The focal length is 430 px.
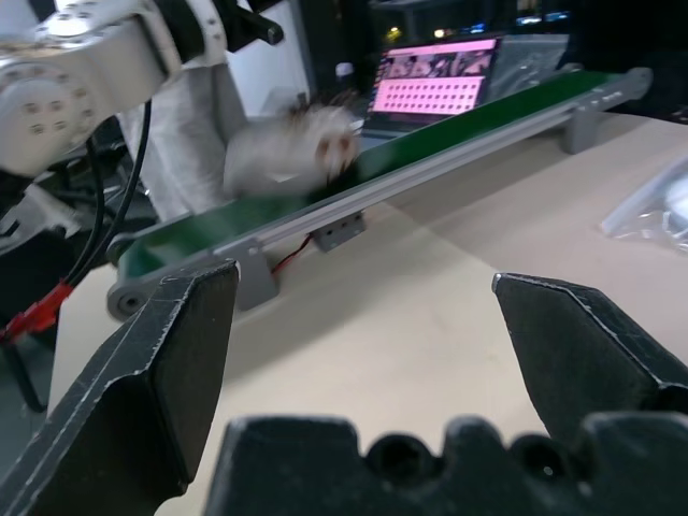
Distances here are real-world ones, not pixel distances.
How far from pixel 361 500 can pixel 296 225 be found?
36.7 centimetres

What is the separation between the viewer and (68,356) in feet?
1.286

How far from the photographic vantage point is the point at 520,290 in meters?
0.094

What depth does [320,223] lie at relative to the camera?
1.359ft

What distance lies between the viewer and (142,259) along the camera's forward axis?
1.248 ft

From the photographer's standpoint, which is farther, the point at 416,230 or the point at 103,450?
the point at 416,230

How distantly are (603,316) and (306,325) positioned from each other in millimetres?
314

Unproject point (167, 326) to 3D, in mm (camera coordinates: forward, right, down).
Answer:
(65, -26, 11)

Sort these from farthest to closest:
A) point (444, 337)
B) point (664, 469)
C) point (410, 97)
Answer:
point (410, 97) → point (444, 337) → point (664, 469)

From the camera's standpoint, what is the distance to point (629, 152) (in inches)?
19.04

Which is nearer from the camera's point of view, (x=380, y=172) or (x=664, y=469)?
(x=664, y=469)

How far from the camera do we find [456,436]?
0.166 feet

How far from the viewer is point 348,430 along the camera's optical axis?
50 millimetres

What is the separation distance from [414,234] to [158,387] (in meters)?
0.408

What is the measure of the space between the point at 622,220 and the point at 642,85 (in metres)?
0.284

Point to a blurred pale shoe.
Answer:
[291, 152]

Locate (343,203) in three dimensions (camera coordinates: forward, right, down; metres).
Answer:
(0.418, 0.004, -0.050)

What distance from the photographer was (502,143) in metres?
0.493
